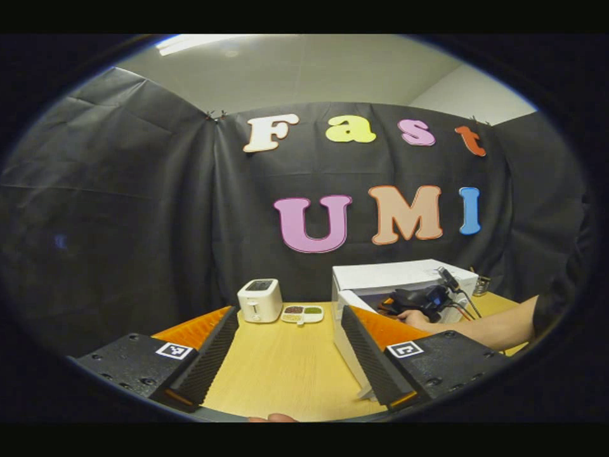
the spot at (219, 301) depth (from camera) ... 850 mm.
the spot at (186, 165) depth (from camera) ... 720 mm.
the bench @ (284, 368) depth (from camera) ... 434 mm.
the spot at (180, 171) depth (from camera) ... 687 mm.
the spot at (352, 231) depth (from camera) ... 806 mm.
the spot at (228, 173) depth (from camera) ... 858 mm.
